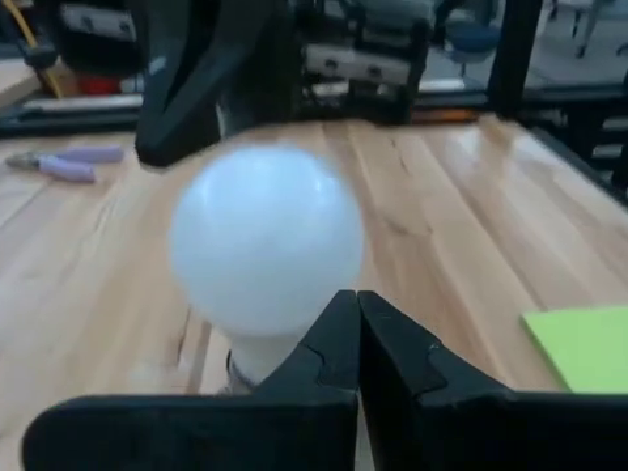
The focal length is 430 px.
The z-distance from the camera to the point at (66, 275) is thirty-four centimetres.
As for the point at (567, 271) and the point at (162, 117), the farther away is the point at (567, 271).
From the lens, the point at (229, 96) is about eighteen centimetres away.
In this image, the depth of the point at (421, 64) is roughly eighteen centimetres.
A string stretched from the point at (323, 141) to the point at (567, 226) would measure thirty centimetres.
The depth of the point at (323, 141) is fifty-four centimetres.
From the viewpoint of this photo, the point at (567, 226) is thirty-six centimetres away.
